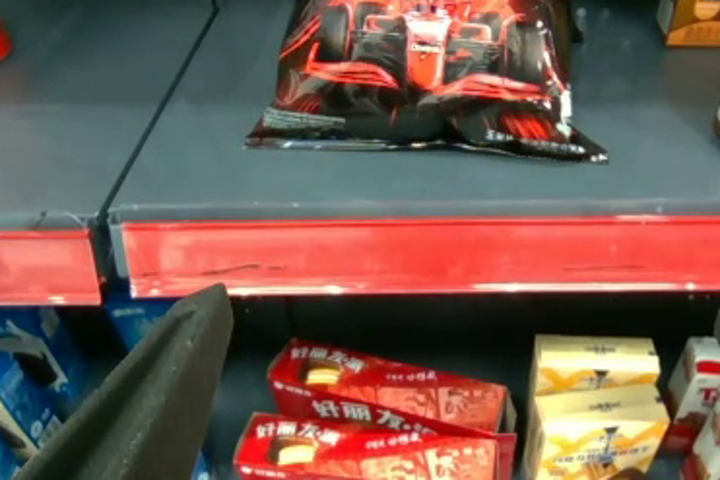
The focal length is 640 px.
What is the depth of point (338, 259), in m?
0.36
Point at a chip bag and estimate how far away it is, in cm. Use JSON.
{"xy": [422, 63], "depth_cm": 34.2}
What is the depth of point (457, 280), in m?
0.37
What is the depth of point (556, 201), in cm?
36.3
